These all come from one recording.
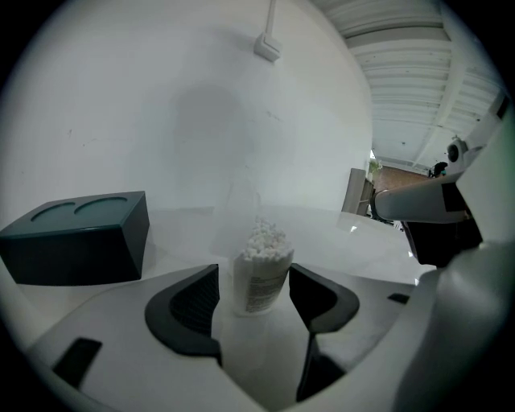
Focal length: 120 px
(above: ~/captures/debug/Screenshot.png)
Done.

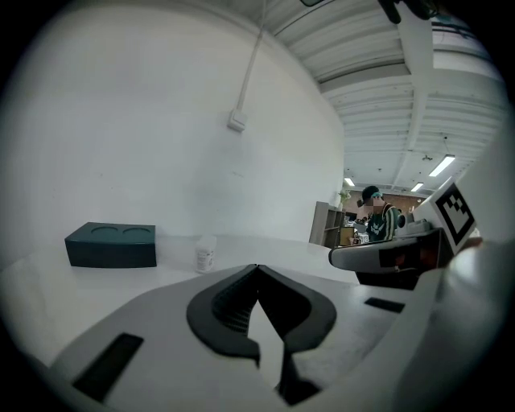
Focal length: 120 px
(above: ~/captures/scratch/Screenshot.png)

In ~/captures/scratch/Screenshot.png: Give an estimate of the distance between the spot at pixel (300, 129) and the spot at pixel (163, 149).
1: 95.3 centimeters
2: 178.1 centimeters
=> 1: 95.3 centimeters
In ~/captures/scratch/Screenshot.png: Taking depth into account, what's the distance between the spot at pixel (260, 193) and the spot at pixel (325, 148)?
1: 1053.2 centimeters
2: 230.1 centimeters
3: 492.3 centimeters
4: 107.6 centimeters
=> 4: 107.6 centimeters
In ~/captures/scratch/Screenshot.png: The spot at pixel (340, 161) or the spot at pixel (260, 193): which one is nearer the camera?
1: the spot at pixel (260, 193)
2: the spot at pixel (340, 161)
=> 1: the spot at pixel (260, 193)
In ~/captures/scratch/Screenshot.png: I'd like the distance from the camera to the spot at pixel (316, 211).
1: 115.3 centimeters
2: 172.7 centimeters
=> 1: 115.3 centimeters
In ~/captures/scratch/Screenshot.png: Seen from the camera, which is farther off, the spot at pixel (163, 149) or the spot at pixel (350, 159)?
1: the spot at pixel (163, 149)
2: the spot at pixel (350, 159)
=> 2: the spot at pixel (350, 159)
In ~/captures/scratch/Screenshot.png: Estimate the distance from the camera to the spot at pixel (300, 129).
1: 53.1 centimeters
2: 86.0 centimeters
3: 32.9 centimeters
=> 2: 86.0 centimeters
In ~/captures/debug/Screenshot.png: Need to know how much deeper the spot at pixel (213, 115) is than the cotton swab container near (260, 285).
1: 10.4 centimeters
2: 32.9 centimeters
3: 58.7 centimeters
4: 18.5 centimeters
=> 4: 18.5 centimeters
